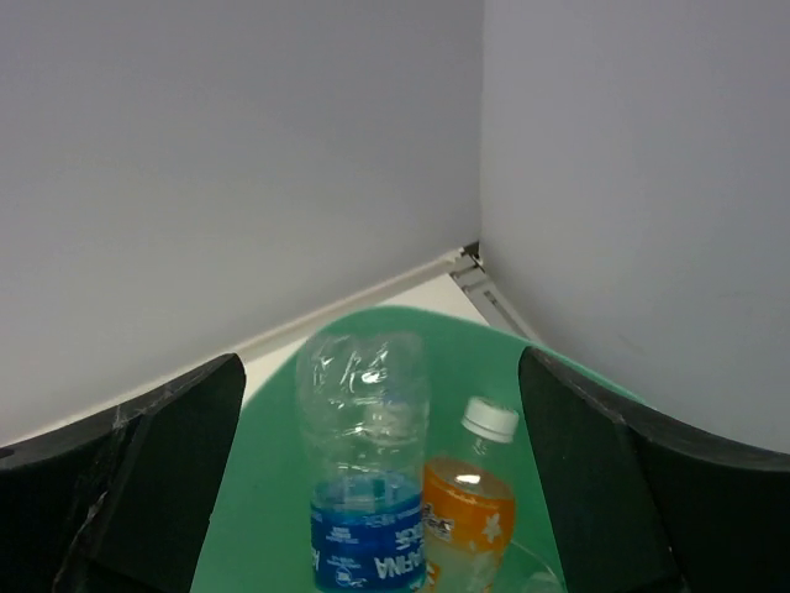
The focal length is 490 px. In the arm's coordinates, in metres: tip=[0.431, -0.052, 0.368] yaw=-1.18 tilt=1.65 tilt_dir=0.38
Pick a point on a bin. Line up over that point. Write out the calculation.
Bin: at (266, 494)
Going straight down, the gripper lands at: (419, 498)
Offset right in the image ~ -0.082 m
Offset up in the image ~ 0.013 m
Image right, in the arm's axes = (cos(yaw), sin(yaw)) = (cos(-1.18), sin(-1.18)) = (0.381, -0.925)
Image up, in the arm's axes = (-sin(yaw), cos(yaw)) = (0.925, 0.381)
Move = offset right * image right + offset up * image up = -0.082 * (0.381, -0.925) + 0.013 * (0.925, 0.381) = (-0.019, 0.081) m
New position = tip + move = (0.431, -0.052) + (-0.019, 0.081) = (0.412, 0.029) m
Length of the move = sqrt((-0.019)**2 + 0.081**2) = 0.083 m
Already lined up (within 0.02 m)? 0.083 >= 0.02, so no
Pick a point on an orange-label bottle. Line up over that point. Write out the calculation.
Orange-label bottle: at (469, 513)
Going straight down, the gripper lands at: (419, 498)
Offset right in the image ~ 0.022 m
Offset up in the image ~ 0.009 m (as if seen from straight overhead; perspective puts the point's pixel below the landing spot)
Image right, in the arm's axes = (cos(yaw), sin(yaw)) = (cos(-1.18), sin(-1.18)) = (0.381, -0.925)
Image up, in the arm's axes = (-sin(yaw), cos(yaw)) = (0.925, 0.381)
Move = offset right * image right + offset up * image up = 0.022 * (0.381, -0.925) + 0.009 * (0.925, 0.381) = (0.017, -0.017) m
New position = tip + move = (0.431, -0.052) + (0.017, -0.017) = (0.448, -0.069) m
Length of the move = sqrt(0.017**2 + (-0.017)**2) = 0.024 m
Already lined up (within 0.02 m)? 0.024 >= 0.02, so no
